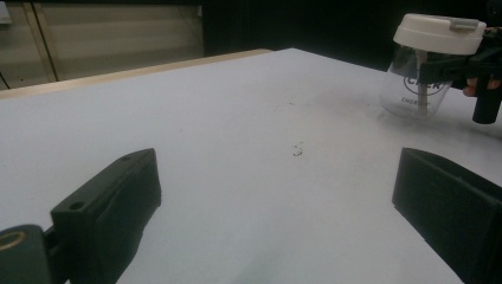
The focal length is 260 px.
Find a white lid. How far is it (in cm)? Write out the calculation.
Location: (442, 34)
Edge pixels: (438, 52), (441, 17)
Apparent span = sqrt((441 - 438)^2 + (52 - 17)^2) = 35 px
Physical span ≈ 3.5 cm
Distance from the camera = focal length * physical span / apparent span = 260 * 3.5 / 35 = 26.0 cm
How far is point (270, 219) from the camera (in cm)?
18.7
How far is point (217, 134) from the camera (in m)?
0.285
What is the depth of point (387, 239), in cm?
18.1
